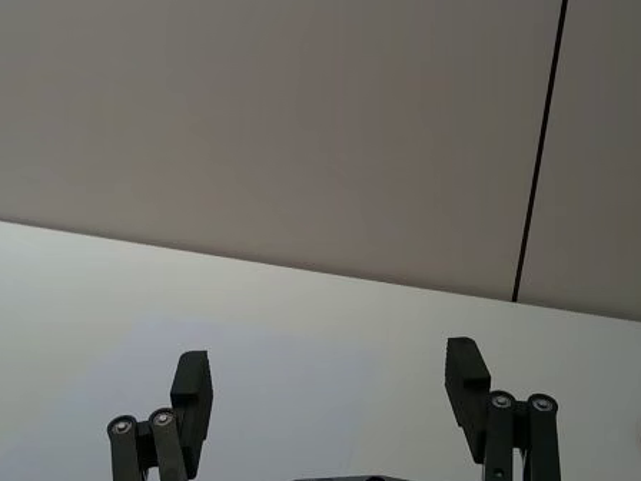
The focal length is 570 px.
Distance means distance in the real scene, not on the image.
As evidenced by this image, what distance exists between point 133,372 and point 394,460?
7.92 inches

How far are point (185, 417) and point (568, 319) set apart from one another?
0.45 meters

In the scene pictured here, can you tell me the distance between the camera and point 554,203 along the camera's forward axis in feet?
1.61

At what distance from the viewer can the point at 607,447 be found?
0.38 meters

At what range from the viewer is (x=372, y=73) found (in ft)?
1.58

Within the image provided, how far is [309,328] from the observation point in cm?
48.8

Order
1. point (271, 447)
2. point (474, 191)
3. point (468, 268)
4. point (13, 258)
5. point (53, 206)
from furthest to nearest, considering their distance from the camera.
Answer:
1. point (53, 206)
2. point (13, 258)
3. point (468, 268)
4. point (474, 191)
5. point (271, 447)

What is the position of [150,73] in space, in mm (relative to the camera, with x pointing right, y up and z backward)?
(-164, 161, -534)

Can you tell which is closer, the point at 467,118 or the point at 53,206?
the point at 467,118

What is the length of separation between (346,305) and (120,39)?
33.1 cm

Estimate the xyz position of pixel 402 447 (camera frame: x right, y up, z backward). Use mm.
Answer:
(54, -136, -376)

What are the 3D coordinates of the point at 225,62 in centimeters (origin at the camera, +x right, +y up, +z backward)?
(-8.7, 16.4, -51.0)

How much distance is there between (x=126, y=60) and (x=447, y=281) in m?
0.38

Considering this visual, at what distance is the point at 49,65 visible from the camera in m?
0.56

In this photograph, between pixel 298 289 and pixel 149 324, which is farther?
pixel 298 289

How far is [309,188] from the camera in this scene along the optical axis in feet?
1.79

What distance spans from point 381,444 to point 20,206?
19.83 inches

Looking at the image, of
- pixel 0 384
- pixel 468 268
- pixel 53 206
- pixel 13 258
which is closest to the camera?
pixel 0 384

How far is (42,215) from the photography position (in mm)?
644

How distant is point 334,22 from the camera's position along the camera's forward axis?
0.47 m

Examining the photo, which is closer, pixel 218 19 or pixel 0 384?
pixel 0 384

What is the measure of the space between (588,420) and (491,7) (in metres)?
0.32

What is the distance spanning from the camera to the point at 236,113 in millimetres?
530
